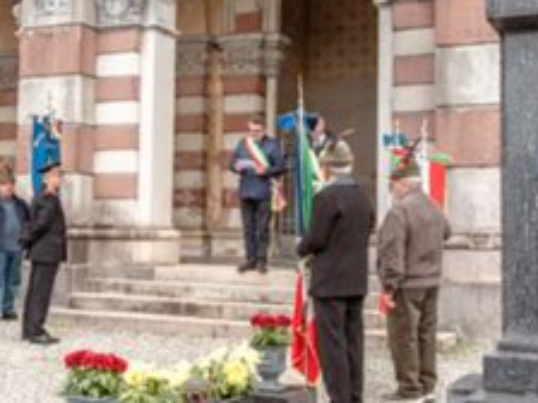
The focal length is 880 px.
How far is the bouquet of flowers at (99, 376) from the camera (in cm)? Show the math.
Edge pixels: (63, 366), (128, 366)
Real size ≈ 30.1 cm
Size in pixels = 128 - 63 = 65 px
Distance from the camera = focal length × real size / size in pixels = 880 × 30.1 / 65 = 407.5 cm
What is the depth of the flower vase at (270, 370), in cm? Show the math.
Edge pixels: (272, 345), (272, 389)
Real size ≈ 27.0 cm
Size in pixels = 389 - 345 = 44 px
Distance from the camera = focal length × real size / size in pixels = 880 × 27.0 / 44 = 540.0 cm
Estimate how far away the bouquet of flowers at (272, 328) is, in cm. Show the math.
Edge pixels: (249, 324), (291, 324)
Real size ≈ 26.2 cm
Size in pixels = 291 - 249 = 42 px
Distance from the camera = focal length × real size / size in pixels = 880 × 26.2 / 42 = 549.0 cm
